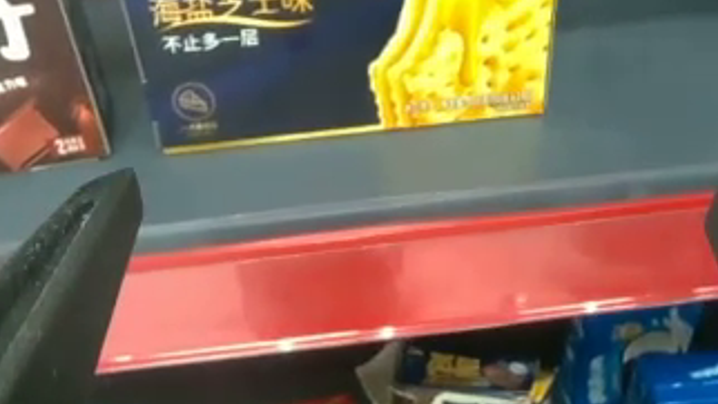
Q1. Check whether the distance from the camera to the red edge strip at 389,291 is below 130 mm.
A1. No.

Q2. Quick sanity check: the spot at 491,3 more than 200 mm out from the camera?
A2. Yes.

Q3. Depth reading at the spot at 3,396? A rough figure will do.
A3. 79 mm.

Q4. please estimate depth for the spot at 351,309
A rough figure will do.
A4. 264 mm.

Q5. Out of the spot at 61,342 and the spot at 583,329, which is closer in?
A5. The spot at 61,342.

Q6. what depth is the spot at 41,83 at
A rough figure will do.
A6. 279 mm.

